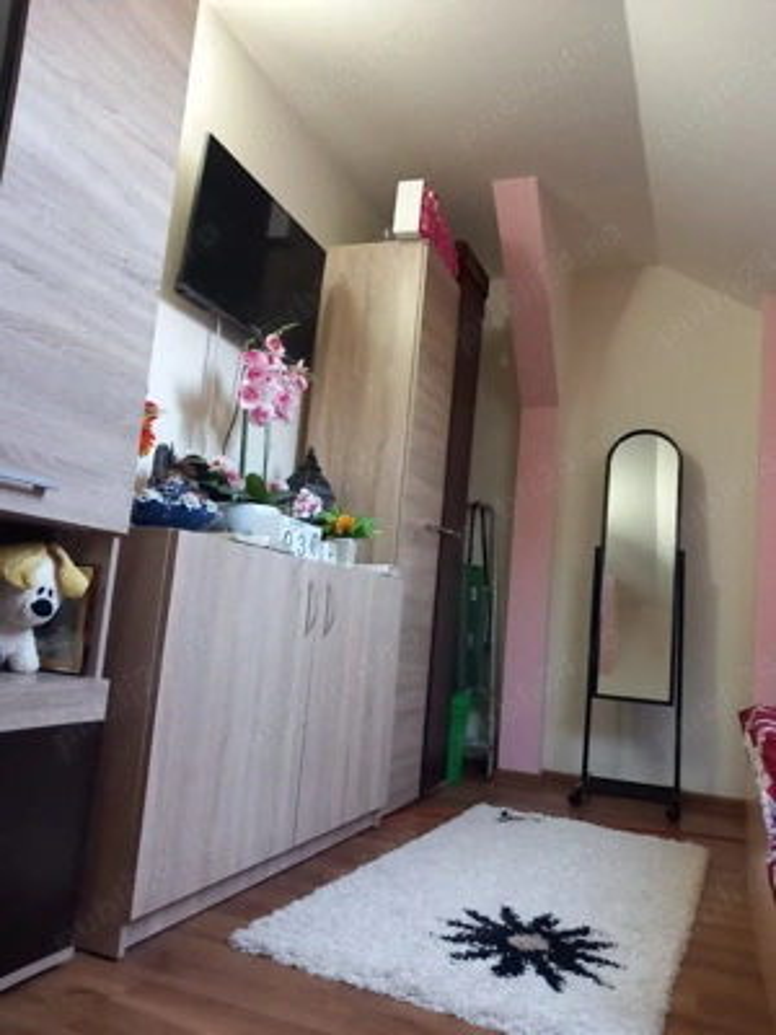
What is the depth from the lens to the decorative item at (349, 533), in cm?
238.0
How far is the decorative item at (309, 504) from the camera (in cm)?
230.9
